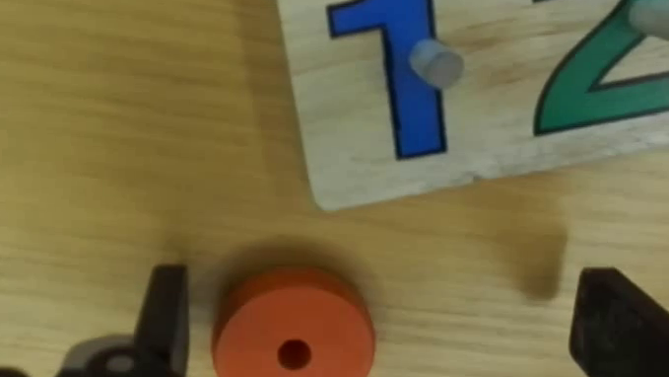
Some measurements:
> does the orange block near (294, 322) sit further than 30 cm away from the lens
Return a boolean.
false
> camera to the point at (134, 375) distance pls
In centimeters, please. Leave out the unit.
10.9
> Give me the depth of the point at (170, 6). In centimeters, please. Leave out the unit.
13.8
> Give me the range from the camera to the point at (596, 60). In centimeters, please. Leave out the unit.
14.6
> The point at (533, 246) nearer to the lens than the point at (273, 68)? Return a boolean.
false
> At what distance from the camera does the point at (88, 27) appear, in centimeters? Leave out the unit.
13.7
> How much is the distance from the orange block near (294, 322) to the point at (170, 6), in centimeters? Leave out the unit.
7.1
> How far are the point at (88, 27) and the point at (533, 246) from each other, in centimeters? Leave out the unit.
10.7
